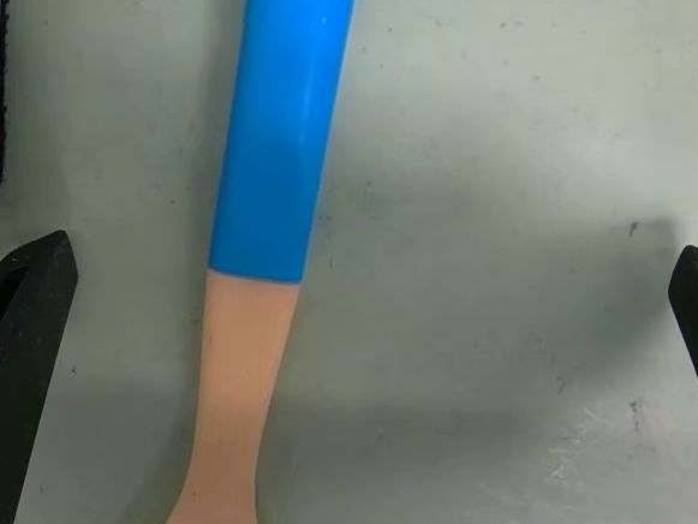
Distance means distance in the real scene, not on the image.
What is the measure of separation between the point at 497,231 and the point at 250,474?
5.9cm

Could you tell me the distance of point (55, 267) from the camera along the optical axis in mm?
113

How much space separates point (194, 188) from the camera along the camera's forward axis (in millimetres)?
131

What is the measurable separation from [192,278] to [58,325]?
0.093ft

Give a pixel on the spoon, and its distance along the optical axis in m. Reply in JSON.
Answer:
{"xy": [273, 228], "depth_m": 0.120}

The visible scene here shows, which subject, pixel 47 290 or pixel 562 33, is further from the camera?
pixel 562 33

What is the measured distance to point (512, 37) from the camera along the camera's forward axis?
0.127 metres

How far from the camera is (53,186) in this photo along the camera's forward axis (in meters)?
0.130

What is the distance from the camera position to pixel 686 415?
0.143 meters

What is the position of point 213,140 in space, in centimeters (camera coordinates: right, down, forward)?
(-2.3, -2.0, 13.0)

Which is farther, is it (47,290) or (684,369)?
(684,369)

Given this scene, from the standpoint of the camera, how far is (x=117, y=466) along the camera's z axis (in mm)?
140

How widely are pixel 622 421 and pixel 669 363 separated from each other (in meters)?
0.013

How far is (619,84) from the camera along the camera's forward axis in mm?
130

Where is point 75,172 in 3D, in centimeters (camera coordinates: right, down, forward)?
(-4.6, -1.5, 13.0)

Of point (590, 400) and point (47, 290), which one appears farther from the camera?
point (590, 400)

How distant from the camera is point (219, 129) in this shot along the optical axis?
12.9 cm
